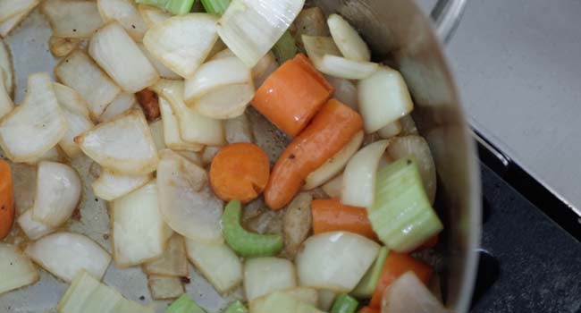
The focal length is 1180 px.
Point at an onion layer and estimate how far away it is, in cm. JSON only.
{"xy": [69, 255], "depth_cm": 49.4}
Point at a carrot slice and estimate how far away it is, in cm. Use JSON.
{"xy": [311, 151], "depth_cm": 49.1}
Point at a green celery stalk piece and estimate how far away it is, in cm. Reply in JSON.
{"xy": [402, 207], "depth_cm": 47.3}
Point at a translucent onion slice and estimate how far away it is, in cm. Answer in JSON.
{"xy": [188, 199], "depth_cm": 49.6}
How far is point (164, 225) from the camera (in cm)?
49.6
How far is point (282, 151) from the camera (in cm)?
51.0
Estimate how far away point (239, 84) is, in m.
0.495
